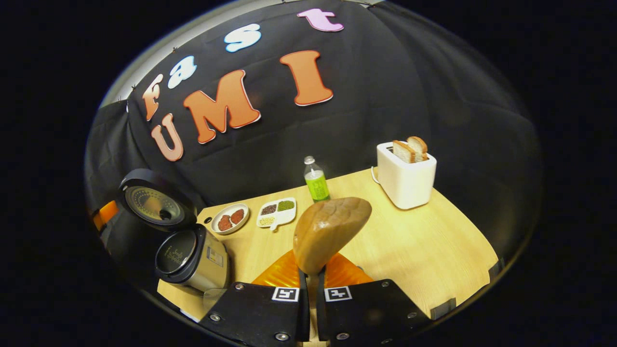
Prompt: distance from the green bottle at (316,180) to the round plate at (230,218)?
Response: approx. 43.5 centimetres

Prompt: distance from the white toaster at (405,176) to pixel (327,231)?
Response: approx. 32.9 centimetres

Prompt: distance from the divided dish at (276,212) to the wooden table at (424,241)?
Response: approx. 47.8 centimetres

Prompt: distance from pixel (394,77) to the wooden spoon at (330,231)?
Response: approx. 73.9 centimetres

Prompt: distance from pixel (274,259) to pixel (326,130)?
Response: approx. 54.7 centimetres

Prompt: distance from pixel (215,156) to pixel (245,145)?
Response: approx. 18.3 centimetres

